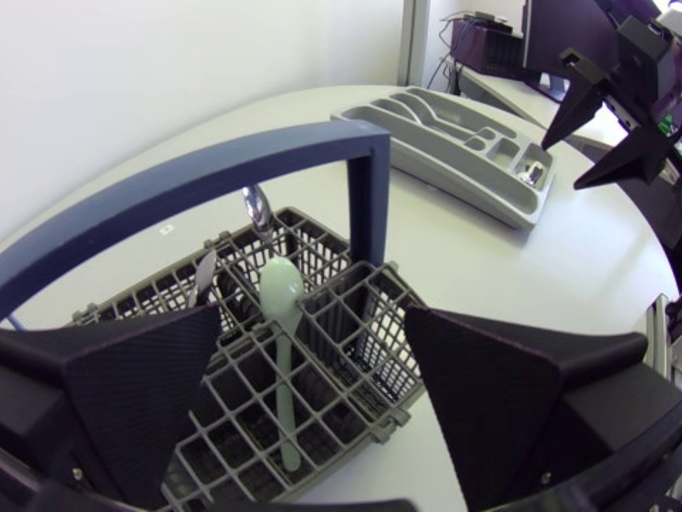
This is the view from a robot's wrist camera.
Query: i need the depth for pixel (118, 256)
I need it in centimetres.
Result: about 33.4 centimetres
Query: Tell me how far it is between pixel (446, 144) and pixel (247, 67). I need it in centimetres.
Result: about 49.8 centimetres
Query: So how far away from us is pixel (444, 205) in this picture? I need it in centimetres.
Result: about 42.8 centimetres
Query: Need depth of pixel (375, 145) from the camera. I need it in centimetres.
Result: about 11.9 centimetres
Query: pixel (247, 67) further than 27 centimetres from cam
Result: yes
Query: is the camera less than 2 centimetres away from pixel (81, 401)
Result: no
